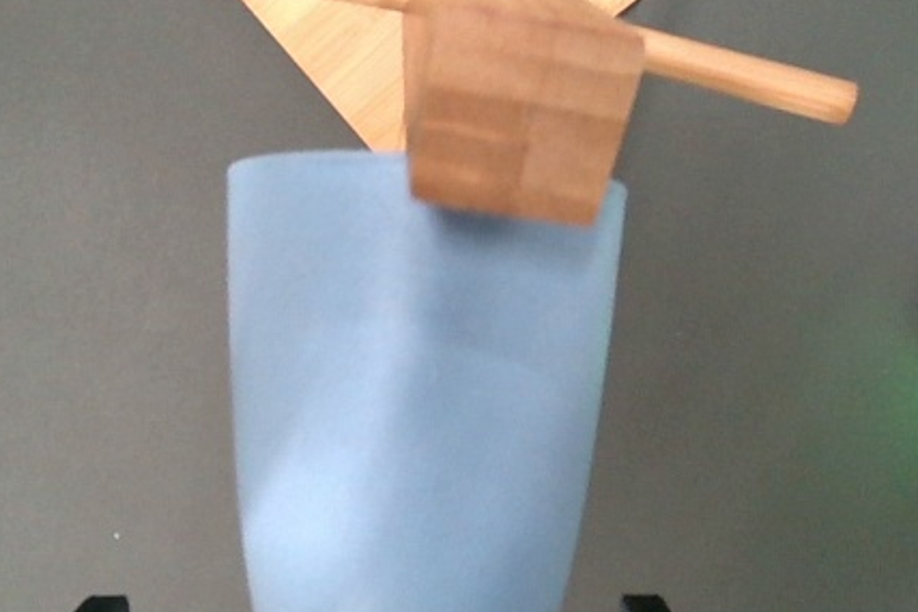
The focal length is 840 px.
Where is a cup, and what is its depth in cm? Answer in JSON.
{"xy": [420, 348], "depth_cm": 13.3}
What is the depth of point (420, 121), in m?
0.10
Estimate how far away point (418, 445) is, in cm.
13.6
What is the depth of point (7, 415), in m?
0.52
